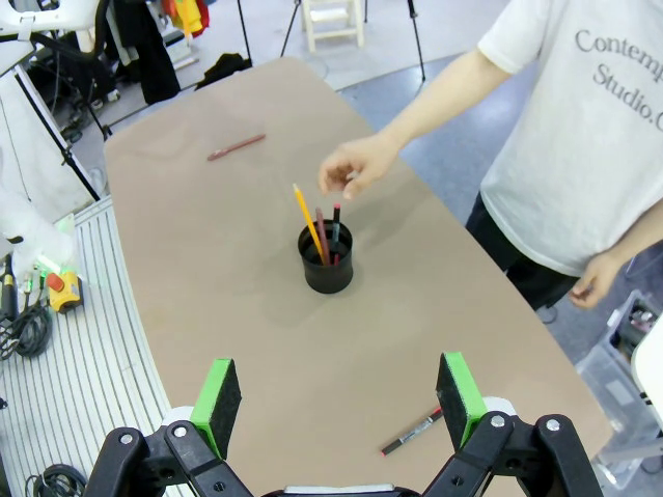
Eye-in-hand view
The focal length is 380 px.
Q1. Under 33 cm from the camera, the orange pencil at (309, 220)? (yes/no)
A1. no

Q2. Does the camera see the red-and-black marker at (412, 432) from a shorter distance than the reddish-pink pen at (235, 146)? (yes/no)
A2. yes

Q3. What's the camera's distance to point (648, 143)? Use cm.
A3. Maybe 39.5 cm.

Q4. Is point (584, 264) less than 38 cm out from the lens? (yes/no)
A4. no

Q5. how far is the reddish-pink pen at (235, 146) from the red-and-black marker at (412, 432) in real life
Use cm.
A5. 67.9 cm or so.

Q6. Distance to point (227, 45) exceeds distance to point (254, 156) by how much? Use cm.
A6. Depth difference is 197.6 cm.

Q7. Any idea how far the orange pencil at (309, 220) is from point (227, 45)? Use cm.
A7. Best guess: 290.3 cm.

